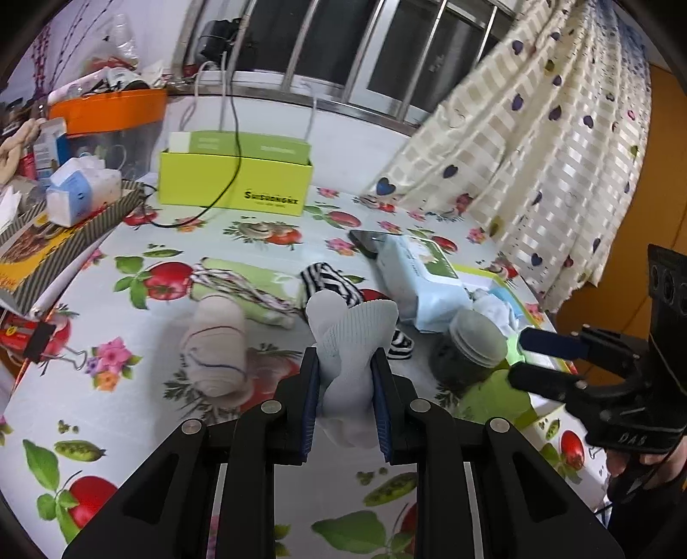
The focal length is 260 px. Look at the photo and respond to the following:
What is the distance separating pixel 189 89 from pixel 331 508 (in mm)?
736

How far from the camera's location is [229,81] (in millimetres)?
422

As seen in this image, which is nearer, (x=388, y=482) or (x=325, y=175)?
(x=388, y=482)

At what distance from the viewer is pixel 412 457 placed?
0.066m

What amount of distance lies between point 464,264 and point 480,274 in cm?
9.2

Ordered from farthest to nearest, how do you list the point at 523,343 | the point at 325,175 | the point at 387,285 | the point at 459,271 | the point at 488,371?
1. the point at 325,175
2. the point at 459,271
3. the point at 387,285
4. the point at 488,371
5. the point at 523,343

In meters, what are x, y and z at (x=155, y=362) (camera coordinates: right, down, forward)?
(-0.157, 0.062, 0.176)

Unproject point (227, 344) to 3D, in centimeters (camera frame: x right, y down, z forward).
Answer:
(-8.1, 4.0, 17.2)

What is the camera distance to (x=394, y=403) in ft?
0.265

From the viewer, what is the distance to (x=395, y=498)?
0.148 meters

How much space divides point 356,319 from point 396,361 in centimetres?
17.0

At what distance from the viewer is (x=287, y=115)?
19.39 inches

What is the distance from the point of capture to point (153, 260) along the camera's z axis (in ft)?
0.864

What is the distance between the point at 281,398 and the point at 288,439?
0.019 m

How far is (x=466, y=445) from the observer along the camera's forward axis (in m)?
0.063

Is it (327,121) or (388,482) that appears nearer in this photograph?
(388,482)

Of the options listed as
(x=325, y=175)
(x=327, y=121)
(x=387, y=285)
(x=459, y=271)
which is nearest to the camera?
(x=387, y=285)

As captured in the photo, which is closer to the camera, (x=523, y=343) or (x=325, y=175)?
(x=523, y=343)

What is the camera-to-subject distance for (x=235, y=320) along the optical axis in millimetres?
195

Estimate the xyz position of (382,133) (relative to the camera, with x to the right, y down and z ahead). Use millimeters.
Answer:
(97, -367, 544)

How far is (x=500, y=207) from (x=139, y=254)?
0.868m

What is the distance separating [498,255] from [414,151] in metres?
0.315

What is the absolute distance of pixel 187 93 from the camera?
1.314 ft
